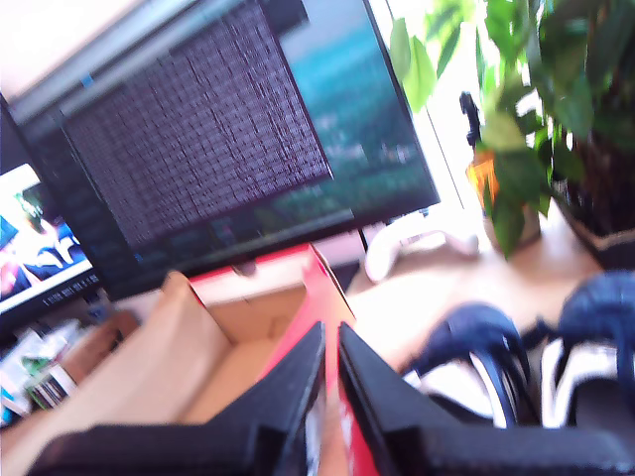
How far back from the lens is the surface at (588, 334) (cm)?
25.4
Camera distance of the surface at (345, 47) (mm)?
443
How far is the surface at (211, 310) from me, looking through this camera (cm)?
61.1
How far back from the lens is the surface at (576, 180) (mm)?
429
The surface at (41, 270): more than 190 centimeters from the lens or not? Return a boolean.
False
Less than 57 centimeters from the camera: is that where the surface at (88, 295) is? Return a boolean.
False
